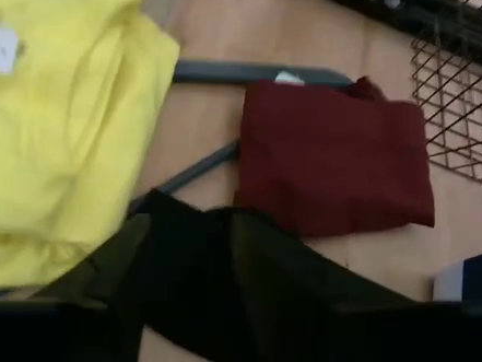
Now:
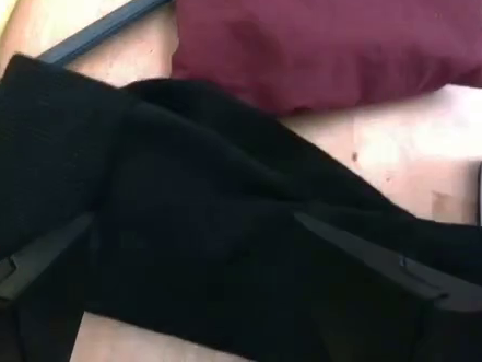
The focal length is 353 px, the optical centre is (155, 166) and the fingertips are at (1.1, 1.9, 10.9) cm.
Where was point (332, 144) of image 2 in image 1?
[333, 257]
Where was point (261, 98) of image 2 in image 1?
[288, 224]
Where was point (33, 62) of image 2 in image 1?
[160, 193]
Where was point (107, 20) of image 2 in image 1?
[197, 168]
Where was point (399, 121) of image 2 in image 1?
[378, 246]
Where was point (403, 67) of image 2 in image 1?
[377, 209]
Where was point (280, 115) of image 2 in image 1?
[300, 235]
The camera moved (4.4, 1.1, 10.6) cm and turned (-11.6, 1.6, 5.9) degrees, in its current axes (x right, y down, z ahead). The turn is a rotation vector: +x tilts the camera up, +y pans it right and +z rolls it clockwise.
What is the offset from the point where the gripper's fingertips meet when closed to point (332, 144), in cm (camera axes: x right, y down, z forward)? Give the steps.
In image 1: (333, 257)
Lens distortion: small
With the camera's turn undone = (333, 257) rotated by (11.6, -1.6, -5.9) degrees = (321, 166)
Parallax in y = 166 - 144 = 22 px
Pixels from centre = 166 - 166 = 0 px
Depth = (focal length * move down - pixels from centre * move ahead) / parallax = (353 * 1.1 - 0 * 10.6) / 22 = (388.3 - 0) / 22 = 388.3 / 22 = 17.7 cm
Right of the camera = (x - centre x) * depth / focal length = (332 - 155) * 17.7 / 353 = 8.9 cm
Down from the camera = (y - centre y) * depth / focal length = (144 - 166) * 17.7 / 353 = -1.1 cm
From the fingertips = (right, down, depth) - fingertips = (8.9, -1.1, 17.7) - (1.1, 1.9, 10.9) = (7.8, -3.0, 6.8) cm
Between the fingers? no
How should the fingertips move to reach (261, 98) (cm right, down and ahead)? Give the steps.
In image 1: (288, 224)
Lens distortion: small
With the camera's turn undone = (288, 224) rotated by (11.6, -1.6, -5.9) degrees = (277, 139)
Parallax in y = 139 - 98 = 41 px
Pixels from centre = 139 - 166 = -27 px
Depth = (focal length * move down - pixels from centre * move ahead) / parallax = (353 * 1.1 - (-27) * 10.6) / 41 = (388.3 - (-286.2)) / 41 = 674.5 / 41 = 16.5 cm
Right of the camera = (x - centre x) * depth / focal length = (261 - 155) * 16.5 / 353 = 5.0 cm
Down from the camera = (y - centre y) * depth / focal length = (98 - 166) * 16.5 / 353 = -3.2 cm
From the fingertips = (right, down, depth) - fingertips = (5.0, -3.2, 16.5) - (1.1, 1.9, 10.9) = (3.9, -5.1, 5.6) cm
Between the fingers? no
